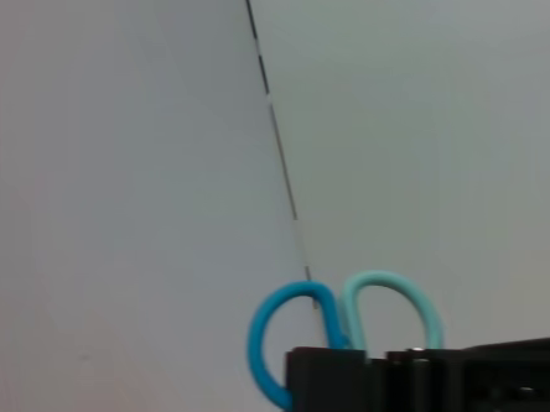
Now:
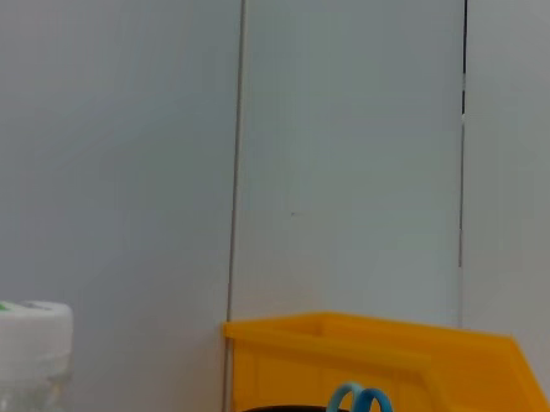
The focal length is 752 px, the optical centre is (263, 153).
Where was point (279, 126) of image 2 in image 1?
[50, 236]
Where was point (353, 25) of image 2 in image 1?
[127, 58]
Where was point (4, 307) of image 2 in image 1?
out of view
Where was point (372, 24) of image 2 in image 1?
[152, 49]
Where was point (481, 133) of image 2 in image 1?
[316, 145]
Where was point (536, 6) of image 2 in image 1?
out of view
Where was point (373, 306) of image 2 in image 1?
out of view
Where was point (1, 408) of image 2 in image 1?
out of view
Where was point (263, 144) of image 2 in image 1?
[29, 272]
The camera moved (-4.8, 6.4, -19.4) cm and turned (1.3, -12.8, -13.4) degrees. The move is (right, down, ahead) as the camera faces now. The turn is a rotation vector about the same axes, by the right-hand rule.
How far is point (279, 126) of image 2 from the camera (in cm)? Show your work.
Match in image 1: (50, 236)
Lens distortion: small
Corrected for the turn = (50, 236) rotated by (-1.3, 12.8, 13.4) degrees = (207, 219)
Shift in y = 219 − 126 = 93 px
Pixels from centre = 219 − 153 = 66 px
Depth = (focal length × move down − pixels from centre × move ahead) ÷ shift = (752 × 6.4 − 66 × (-19.4)) ÷ 93 = (4812.8 − (-1280.4)) ÷ 93 = 6093.2 ÷ 93 = 65.5 cm
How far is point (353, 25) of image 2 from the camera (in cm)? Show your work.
Match in image 1: (127, 58)
Lens distortion: small
Corrected for the turn = (127, 58) rotated by (-1.3, 12.8, 13.4) degrees = (318, 67)
Shift in y = 67 − 25 = 42 px
Pixels from centre = 67 − 153 = -86 px
Depth = (focal length × move down − pixels from centre × move ahead) ÷ shift = (752 × 6.4 − (-86) × (-19.4)) ÷ 42 = (4812.8 − 1668.4) ÷ 42 = 3144.4 ÷ 42 = 74.9 cm
